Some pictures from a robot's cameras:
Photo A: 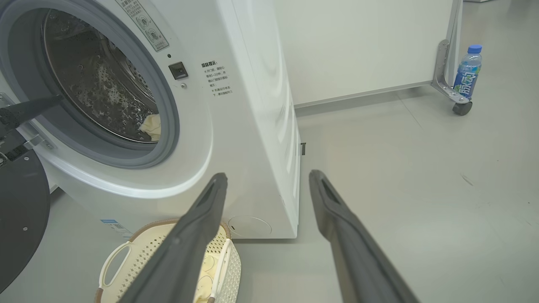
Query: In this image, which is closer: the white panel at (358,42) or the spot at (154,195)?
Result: the spot at (154,195)
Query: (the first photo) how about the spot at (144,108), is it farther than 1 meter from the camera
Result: no
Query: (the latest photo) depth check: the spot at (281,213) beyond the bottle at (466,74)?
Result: no
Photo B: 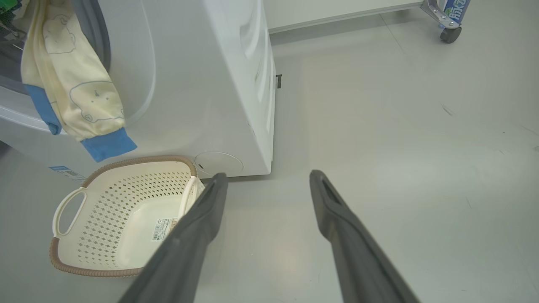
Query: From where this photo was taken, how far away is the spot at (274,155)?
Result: approximately 0.554 meters
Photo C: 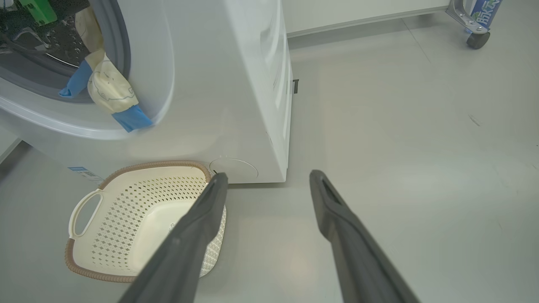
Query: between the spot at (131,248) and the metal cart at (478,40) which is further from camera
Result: the metal cart at (478,40)
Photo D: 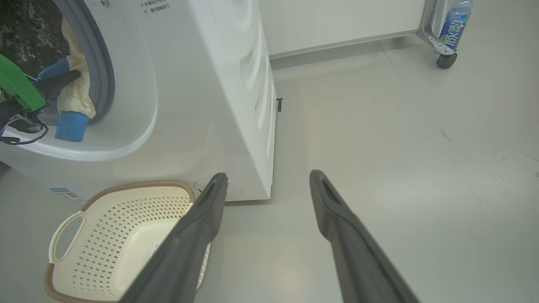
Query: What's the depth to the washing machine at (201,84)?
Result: approximately 0.261 meters
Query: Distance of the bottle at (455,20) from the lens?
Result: approximately 0.680 meters
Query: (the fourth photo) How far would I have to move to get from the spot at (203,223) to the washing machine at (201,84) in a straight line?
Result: approximately 0.223 meters
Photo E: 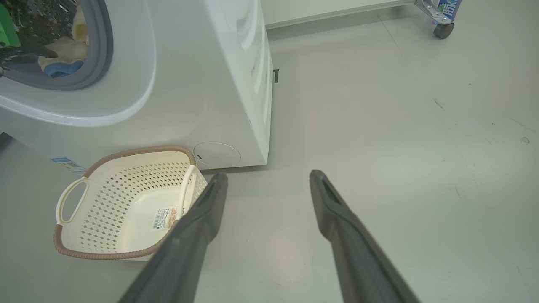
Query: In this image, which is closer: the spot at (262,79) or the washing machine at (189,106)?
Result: the washing machine at (189,106)
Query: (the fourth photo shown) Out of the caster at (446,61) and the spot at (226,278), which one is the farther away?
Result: the caster at (446,61)
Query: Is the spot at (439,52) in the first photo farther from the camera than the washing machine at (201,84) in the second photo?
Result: yes
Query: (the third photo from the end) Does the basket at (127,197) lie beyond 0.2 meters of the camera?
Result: yes
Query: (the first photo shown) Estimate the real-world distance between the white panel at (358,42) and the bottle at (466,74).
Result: approximately 0.416 meters
